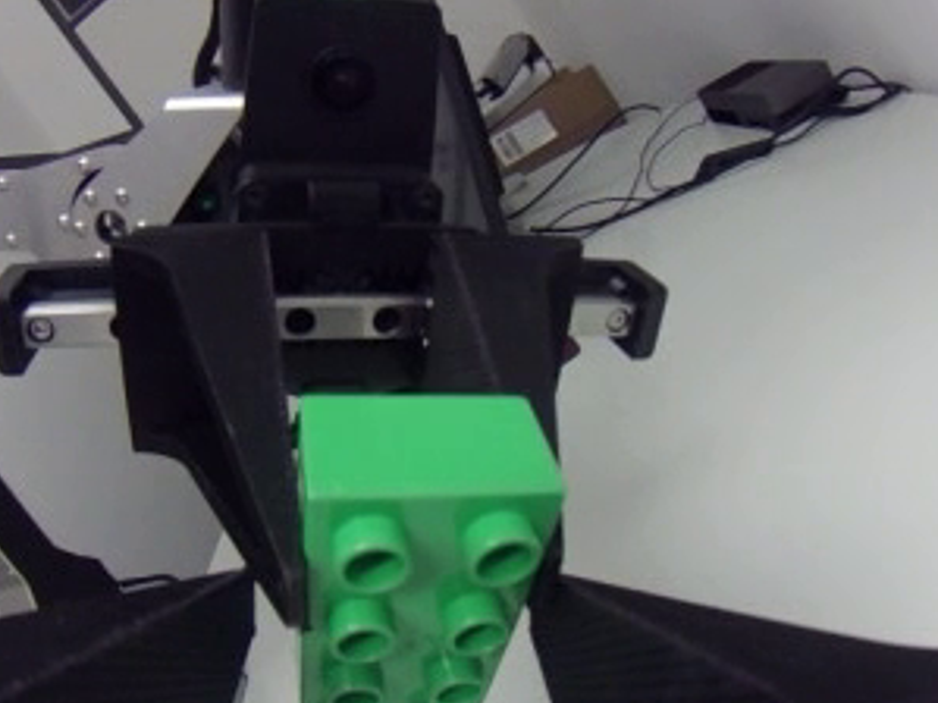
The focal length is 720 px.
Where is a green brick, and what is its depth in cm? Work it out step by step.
Location: (421, 591)
Edge pixels: (309, 572), (534, 572)
Size in the image = 534 − 309 = 225 px
True size ≈ 2.8 cm
Distance = focal length × true size / size in the image = 720 × 2.8 / 225 = 9.0 cm
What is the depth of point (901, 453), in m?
0.311
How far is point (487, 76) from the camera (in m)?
1.159
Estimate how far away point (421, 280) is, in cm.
16.4
